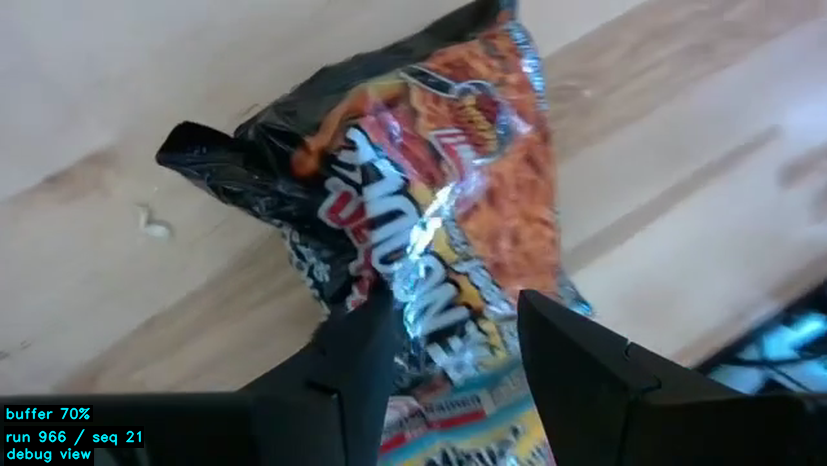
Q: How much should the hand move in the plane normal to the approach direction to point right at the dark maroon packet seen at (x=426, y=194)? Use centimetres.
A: Just 0.8 cm left and 2.9 cm up.
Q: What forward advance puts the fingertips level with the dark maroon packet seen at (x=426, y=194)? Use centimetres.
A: Roughly 0.8 cm.
